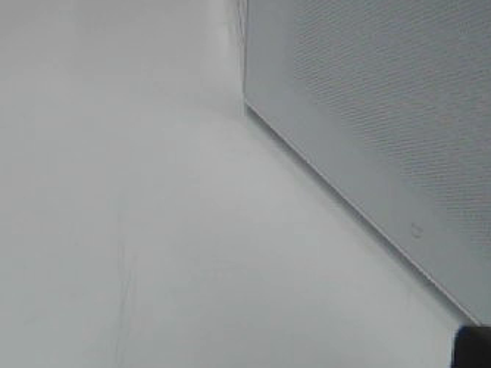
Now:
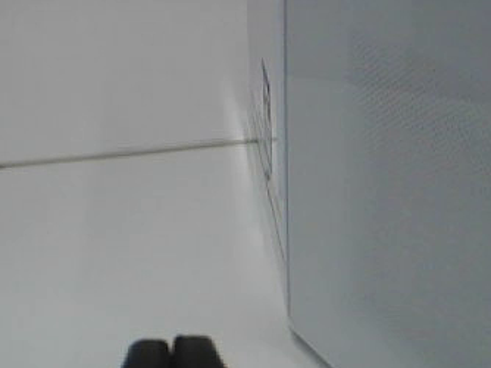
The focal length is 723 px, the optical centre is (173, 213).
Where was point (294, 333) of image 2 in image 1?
[247, 106]
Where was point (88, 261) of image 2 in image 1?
[79, 48]
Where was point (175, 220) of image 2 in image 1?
[155, 18]
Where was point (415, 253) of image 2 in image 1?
[336, 27]
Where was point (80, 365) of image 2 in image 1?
[73, 126]
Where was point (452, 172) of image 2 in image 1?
out of view
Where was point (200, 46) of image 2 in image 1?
out of view
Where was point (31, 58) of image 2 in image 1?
out of view
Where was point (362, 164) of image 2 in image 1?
out of view
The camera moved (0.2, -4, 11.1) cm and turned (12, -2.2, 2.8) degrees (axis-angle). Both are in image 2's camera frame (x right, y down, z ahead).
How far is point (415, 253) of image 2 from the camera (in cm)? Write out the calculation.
In image 1: (336, 27)
Lens distortion: small
Without the rotation = (336, 27) rotated by (-12, 2.2, -2.8) degrees = (354, 173)
Parallax in y = 173 - 253 = -80 px
Pixels from centre = 173 - 213 = -40 px
Depth = (focal length * move down - pixels from centre * move ahead) / parallax = (723 * (-4) - (-40) * 11.1) / (-80) = (-2892 - (-444)) / (-80) = -2448 / (-80) = 30.6 cm
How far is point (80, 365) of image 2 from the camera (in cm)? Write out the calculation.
In image 1: (73, 126)
Lens distortion: small
Without the rotation = (73, 126) rotated by (-12, 2.2, -2.8) degrees = (101, 282)
Parallax in y = 282 - 365 = -83 px
Pixels from centre = 282 - 213 = 69 px
Depth = (focal length * move down - pixels from centre * move ahead) / parallax = (723 * (-4) - 69 * 11.1) / (-83) = (-2892 - 765.9) / (-83) = -3657.9 / (-83) = 44.1 cm
